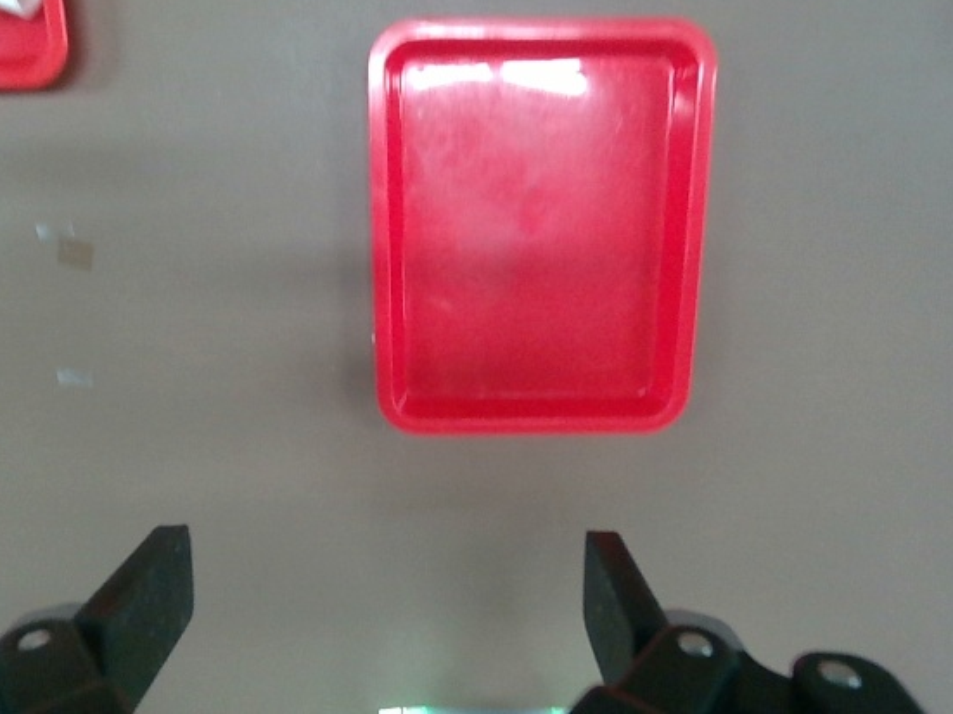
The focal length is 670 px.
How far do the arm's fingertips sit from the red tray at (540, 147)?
17.1 in.

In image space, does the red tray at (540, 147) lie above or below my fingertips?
Above.

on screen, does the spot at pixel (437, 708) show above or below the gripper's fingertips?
Below.

